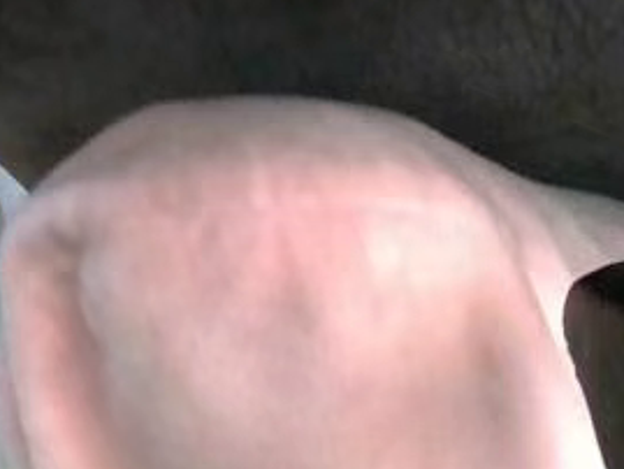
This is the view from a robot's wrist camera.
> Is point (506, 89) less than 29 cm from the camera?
yes
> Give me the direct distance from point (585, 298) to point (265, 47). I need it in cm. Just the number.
8.1
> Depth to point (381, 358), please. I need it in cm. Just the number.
12.9
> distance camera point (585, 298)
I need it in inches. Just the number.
4.0
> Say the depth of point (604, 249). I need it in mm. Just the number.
187
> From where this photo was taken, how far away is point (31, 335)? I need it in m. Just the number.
0.143
